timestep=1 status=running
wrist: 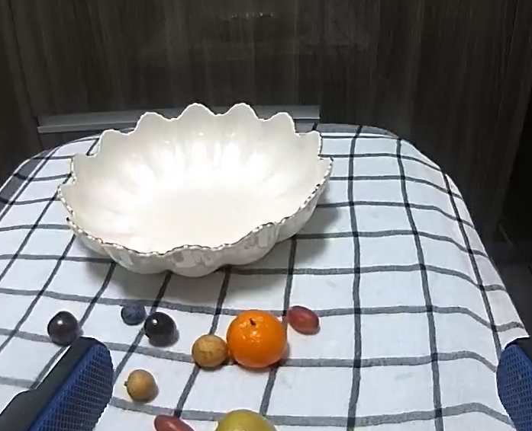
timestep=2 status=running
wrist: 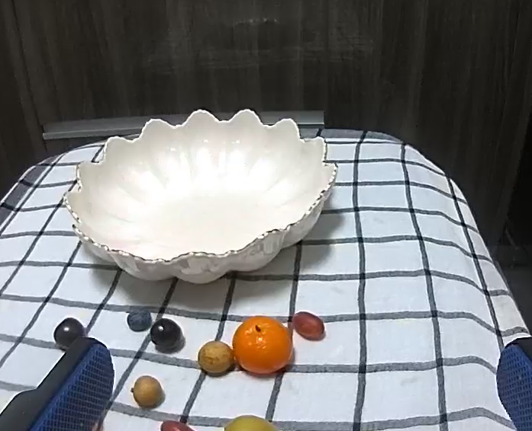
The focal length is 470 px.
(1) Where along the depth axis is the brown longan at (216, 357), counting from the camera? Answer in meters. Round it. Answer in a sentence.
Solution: The depth is 0.35 meters.
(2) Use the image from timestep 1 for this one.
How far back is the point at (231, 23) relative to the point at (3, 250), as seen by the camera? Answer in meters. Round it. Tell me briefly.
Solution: Around 0.29 meters deeper.
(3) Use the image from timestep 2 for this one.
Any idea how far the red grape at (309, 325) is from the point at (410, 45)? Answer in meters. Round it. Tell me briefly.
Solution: Roughly 0.59 meters.
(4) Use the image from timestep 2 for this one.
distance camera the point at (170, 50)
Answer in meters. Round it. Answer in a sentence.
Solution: I'd say 0.80 meters.
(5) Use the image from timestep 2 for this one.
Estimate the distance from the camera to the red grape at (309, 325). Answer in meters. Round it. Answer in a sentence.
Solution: The camera is 0.38 meters from the red grape at (309, 325).
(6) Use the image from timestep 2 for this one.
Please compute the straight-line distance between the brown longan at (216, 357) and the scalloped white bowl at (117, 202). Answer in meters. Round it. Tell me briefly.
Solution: Straight line: 0.26 meters.
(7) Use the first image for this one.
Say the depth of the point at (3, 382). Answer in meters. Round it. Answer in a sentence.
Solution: The depth is 0.34 meters.
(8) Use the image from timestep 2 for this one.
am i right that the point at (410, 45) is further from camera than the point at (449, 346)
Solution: Yep
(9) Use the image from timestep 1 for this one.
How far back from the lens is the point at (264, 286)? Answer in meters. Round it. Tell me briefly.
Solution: Maybe 0.43 meters.
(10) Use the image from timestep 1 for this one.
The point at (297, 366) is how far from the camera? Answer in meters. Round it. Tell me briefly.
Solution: 0.35 meters or so.
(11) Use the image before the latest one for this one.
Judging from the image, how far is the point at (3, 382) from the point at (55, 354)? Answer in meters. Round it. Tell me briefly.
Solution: 0.05 meters or so.
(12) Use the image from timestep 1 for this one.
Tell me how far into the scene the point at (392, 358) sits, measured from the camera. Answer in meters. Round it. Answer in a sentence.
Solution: The point at (392, 358) sits about 0.35 meters away.
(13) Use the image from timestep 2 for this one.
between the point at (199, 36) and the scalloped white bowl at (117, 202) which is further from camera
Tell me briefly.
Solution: The point at (199, 36).
